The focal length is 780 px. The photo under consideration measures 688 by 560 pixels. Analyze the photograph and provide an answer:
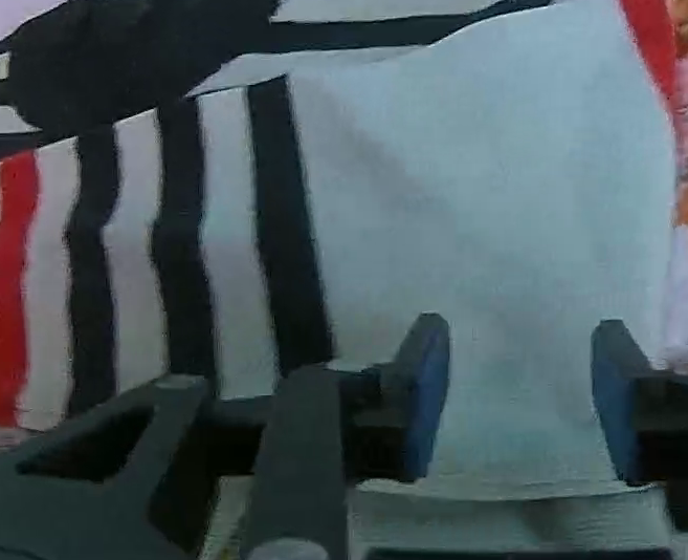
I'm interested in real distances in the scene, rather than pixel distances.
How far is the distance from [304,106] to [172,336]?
0.326 feet

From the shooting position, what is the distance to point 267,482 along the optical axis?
76 millimetres

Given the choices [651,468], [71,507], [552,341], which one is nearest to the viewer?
[71,507]

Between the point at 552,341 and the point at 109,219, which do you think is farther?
the point at 109,219

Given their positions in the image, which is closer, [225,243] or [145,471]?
[145,471]

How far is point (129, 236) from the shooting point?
0.907ft

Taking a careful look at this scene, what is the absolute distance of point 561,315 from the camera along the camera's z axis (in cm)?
21.5

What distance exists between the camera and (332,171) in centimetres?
26.7

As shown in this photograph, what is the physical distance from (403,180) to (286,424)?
0.580 feet

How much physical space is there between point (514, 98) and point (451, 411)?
11.5cm

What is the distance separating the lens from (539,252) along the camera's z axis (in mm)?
228

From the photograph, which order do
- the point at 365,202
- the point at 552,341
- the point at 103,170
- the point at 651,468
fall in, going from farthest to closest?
the point at 103,170 > the point at 365,202 > the point at 552,341 > the point at 651,468

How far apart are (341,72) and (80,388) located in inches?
5.93

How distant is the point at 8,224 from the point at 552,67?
22.2cm

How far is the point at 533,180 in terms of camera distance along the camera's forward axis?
242 mm

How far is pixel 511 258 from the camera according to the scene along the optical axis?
23.0 centimetres

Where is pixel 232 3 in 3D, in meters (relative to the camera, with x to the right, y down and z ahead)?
(-0.057, -0.128, 0.357)

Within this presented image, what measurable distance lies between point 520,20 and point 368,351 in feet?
0.466

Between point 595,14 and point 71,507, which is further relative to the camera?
point 595,14

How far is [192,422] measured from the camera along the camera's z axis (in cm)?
8.8

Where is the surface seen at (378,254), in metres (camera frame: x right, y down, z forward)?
(0.011, -0.008, 0.244)

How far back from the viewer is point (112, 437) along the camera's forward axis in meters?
0.088

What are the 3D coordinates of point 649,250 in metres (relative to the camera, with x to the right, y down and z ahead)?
(0.090, -0.008, 0.219)
